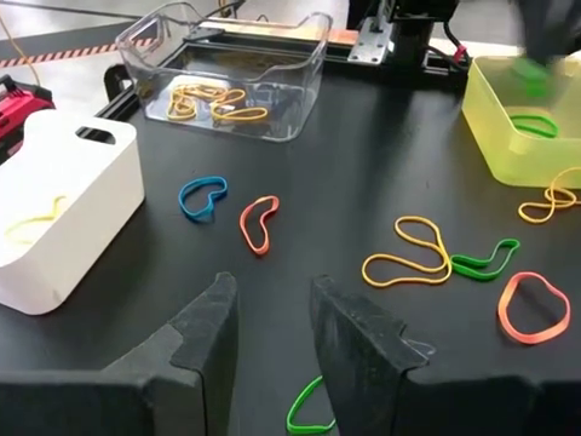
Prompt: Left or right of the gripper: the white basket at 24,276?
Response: Looks like left.

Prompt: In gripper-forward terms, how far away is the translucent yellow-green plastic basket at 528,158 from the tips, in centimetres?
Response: 30 centimetres.

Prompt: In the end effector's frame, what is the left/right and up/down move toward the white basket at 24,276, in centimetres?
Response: Shift 18 centimetres left and 9 centimetres down.

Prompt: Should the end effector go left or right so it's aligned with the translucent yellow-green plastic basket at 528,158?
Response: Right, no doubt.

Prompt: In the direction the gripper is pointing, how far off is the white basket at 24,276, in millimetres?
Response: 169 millimetres.

